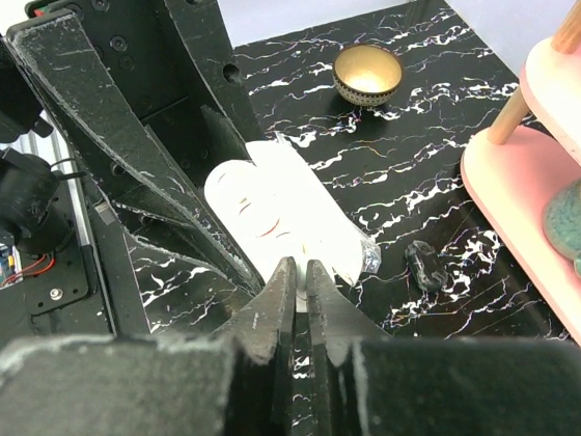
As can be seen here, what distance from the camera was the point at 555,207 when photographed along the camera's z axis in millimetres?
493

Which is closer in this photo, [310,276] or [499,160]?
[310,276]

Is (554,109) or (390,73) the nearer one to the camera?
(554,109)

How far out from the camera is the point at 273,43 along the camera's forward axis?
727 mm

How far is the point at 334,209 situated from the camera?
0.15 m

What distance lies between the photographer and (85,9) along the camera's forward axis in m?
0.14

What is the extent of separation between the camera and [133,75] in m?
0.17

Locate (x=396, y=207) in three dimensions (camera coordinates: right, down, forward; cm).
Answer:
(15.1, -1.6, 57.2)

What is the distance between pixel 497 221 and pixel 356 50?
34.1 centimetres

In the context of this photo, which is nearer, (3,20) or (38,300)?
(3,20)

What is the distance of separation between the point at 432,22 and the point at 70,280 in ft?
2.49

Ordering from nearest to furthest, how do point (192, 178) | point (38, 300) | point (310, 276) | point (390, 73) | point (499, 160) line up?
point (310, 276) < point (192, 178) < point (38, 300) < point (499, 160) < point (390, 73)

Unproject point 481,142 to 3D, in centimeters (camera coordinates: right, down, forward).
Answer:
(28.6, -11.2, 59.3)

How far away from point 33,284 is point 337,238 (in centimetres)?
48.8

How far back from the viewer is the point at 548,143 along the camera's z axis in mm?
595

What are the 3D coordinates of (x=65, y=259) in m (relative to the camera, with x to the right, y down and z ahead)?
(-0.280, 0.051, 0.515)

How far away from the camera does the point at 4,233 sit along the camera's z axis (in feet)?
1.40

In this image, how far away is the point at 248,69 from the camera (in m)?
0.69

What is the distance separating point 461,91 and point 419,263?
1.150ft

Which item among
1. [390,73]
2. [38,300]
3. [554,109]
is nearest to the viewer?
[554,109]

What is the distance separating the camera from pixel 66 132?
0.506 feet

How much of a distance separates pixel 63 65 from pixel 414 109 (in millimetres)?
609

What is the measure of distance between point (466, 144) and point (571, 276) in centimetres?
24.4
